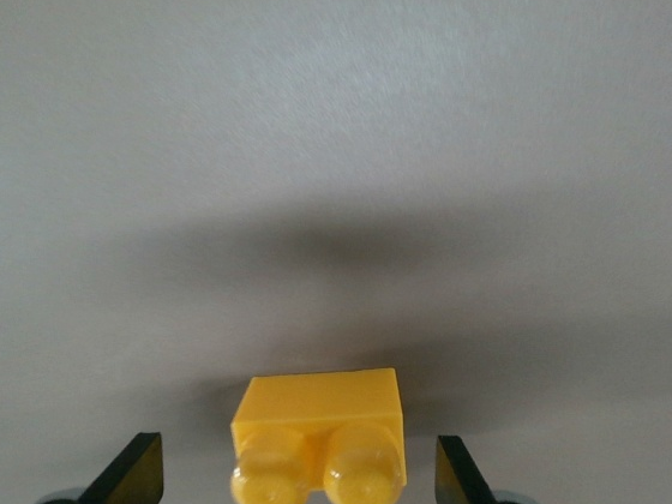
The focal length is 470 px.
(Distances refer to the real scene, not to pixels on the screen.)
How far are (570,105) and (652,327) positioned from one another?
0.098m

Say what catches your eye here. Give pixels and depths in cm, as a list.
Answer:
- yellow block [321, 427]: 16.6 cm

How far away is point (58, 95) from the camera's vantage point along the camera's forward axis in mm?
181

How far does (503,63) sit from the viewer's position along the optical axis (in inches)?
6.89

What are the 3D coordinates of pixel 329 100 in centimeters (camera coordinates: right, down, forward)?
(-0.3, -5.8, 17.9)

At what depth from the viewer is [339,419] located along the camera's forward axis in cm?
16.7

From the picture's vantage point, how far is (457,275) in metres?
0.191

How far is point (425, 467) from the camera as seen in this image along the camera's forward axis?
209 mm

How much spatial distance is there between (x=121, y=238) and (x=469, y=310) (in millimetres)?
148

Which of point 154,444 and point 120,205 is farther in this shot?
point 120,205

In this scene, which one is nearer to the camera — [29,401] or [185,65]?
[185,65]

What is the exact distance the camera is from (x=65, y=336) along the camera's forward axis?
200 mm

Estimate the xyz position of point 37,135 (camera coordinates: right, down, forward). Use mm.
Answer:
(-119, -46, 184)

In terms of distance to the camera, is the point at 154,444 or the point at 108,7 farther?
the point at 108,7

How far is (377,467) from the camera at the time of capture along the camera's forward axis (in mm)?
150

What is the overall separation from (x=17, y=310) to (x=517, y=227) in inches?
8.45

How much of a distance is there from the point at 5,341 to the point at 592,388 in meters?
0.259

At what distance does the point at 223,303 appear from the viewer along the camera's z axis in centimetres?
19.6
